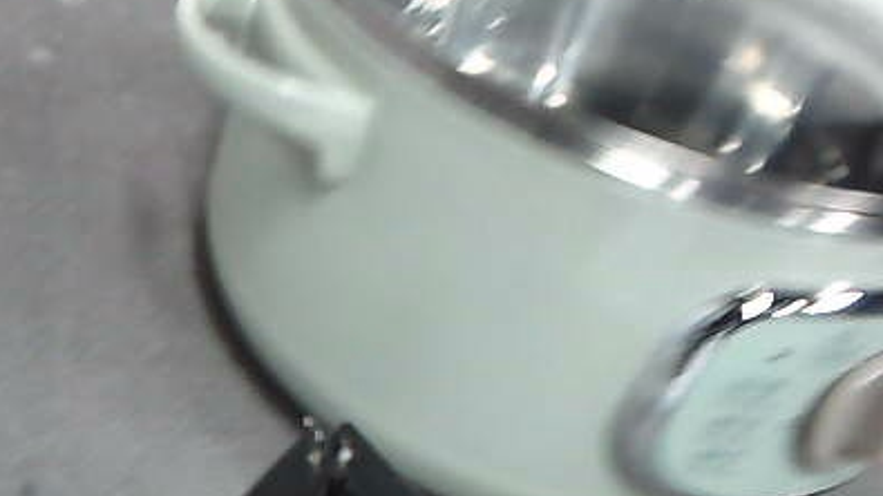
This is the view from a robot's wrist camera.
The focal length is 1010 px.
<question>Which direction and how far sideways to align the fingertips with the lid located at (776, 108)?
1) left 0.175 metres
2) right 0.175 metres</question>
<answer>2)</answer>
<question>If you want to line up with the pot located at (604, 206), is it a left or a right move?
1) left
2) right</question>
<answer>2)</answer>
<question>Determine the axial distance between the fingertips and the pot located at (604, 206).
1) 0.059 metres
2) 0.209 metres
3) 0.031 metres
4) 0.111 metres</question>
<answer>4)</answer>
